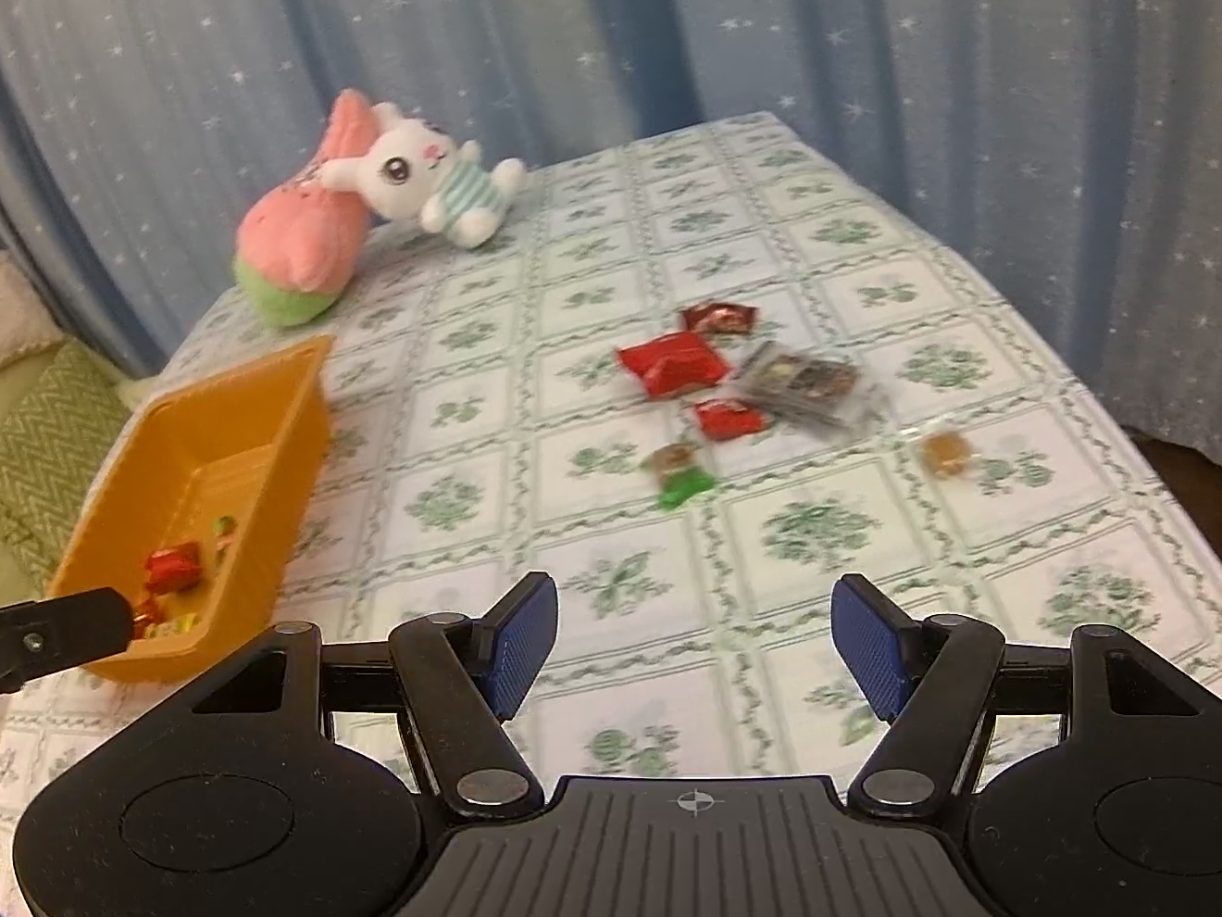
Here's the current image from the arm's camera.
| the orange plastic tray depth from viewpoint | 47.4cm. |
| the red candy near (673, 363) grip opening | 3.6cm. |
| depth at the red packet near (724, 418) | 37.1cm. |
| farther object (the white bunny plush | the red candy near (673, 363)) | The white bunny plush. |
